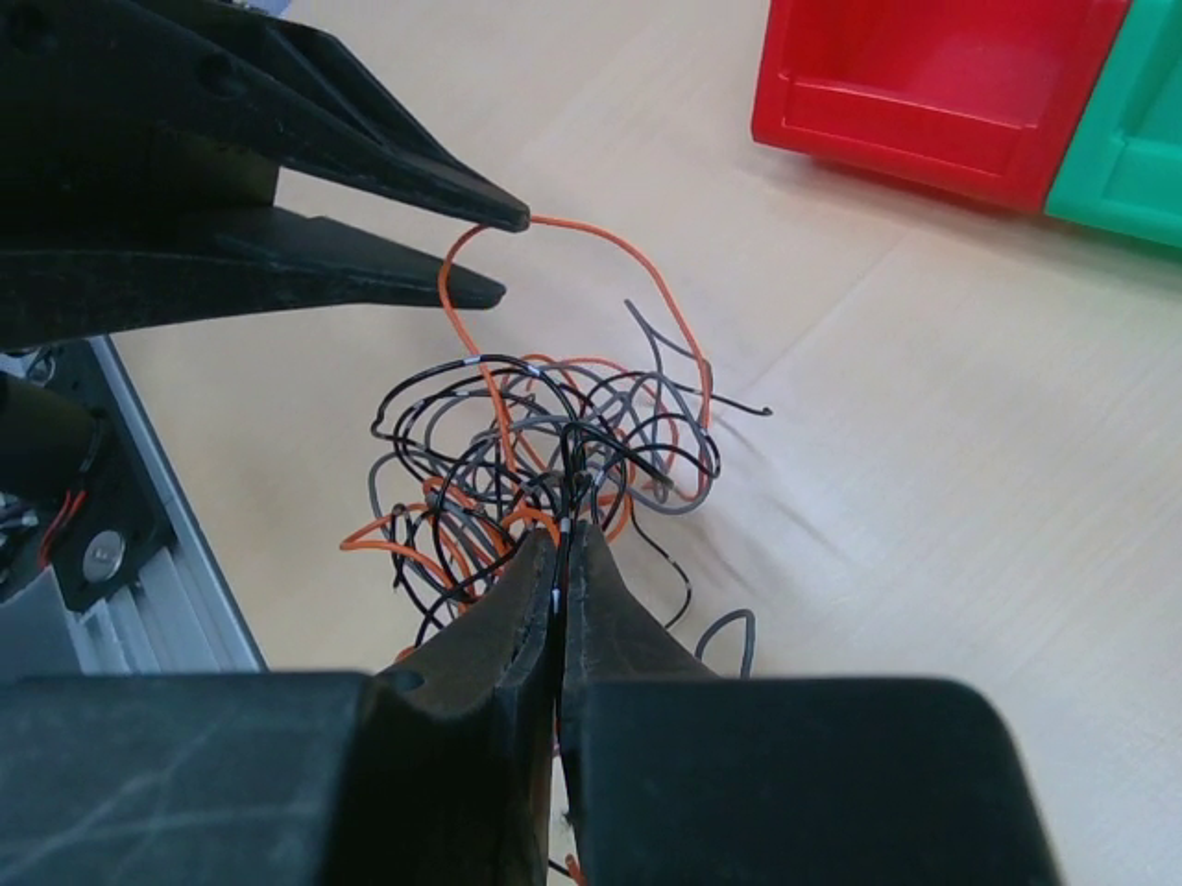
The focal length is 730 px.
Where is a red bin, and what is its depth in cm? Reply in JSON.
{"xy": [1011, 59], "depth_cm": 31.0}
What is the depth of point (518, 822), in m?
0.06
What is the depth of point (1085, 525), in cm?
24.0
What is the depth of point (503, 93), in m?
0.42
